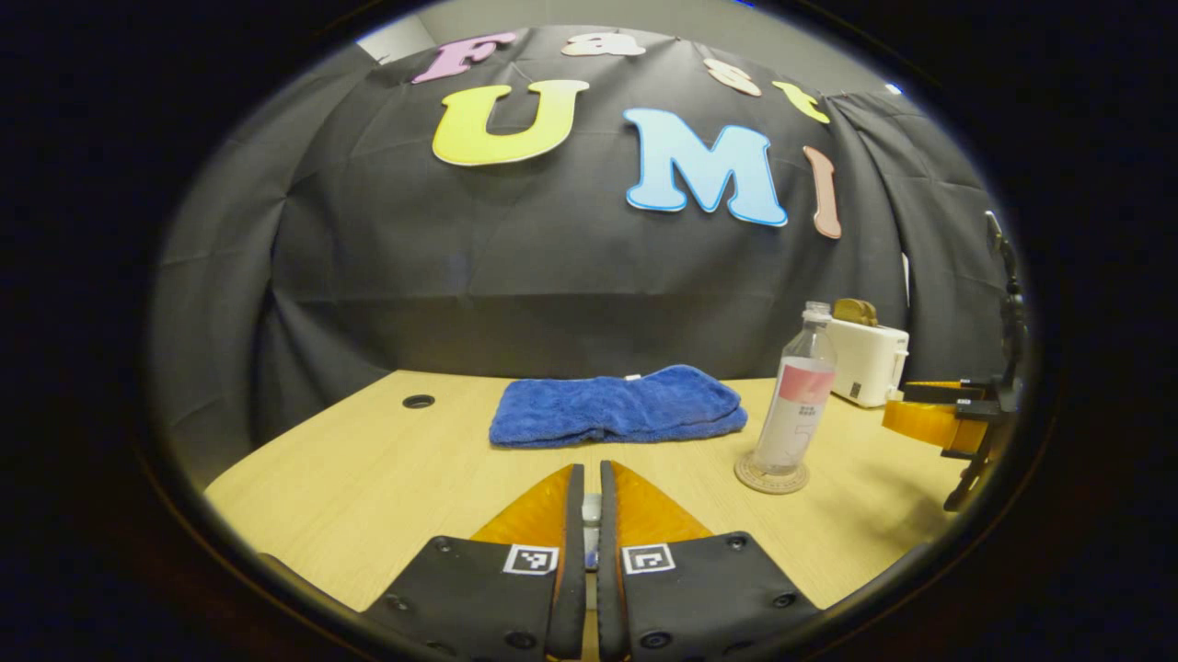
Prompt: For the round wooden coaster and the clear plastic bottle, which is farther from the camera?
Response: the round wooden coaster

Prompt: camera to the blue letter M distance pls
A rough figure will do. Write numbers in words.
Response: five hundred three millimetres

